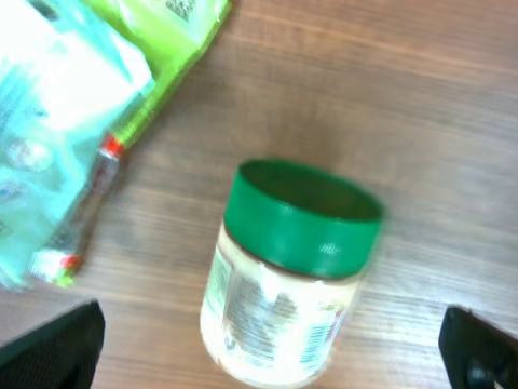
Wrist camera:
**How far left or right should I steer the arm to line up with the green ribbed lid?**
11 mm to the right

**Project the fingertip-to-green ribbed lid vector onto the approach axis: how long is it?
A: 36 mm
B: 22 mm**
A: 36 mm

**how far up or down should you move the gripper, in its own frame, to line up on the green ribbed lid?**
12 mm up

